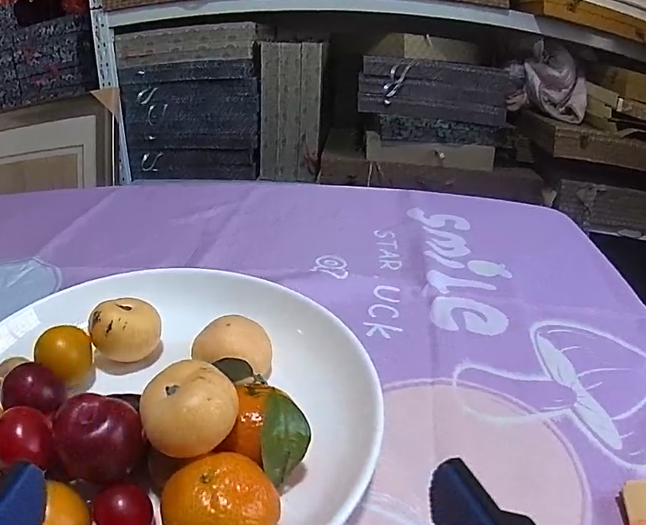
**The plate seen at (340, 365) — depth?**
26.5 cm or so.

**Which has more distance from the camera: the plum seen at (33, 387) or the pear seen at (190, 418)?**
Farther: the plum

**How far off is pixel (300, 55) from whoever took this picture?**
It's roughly 120.4 cm from the lens.

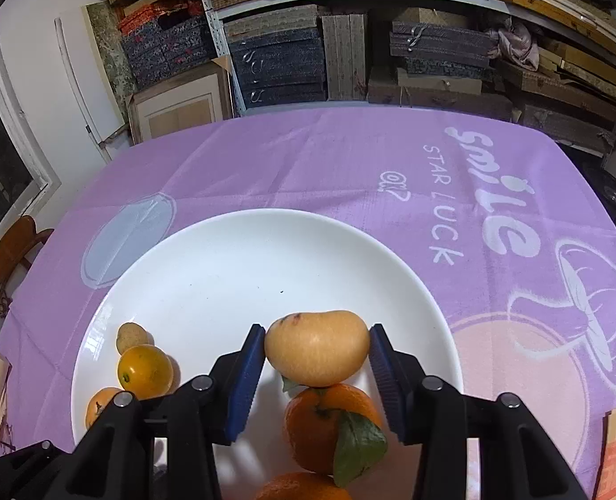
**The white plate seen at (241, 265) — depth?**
20.0 cm or so.

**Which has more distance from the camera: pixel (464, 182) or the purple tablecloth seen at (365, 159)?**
Farther: the purple tablecloth seen at (365, 159)

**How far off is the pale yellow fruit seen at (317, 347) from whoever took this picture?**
It's roughly 10.4 cm from the lens.

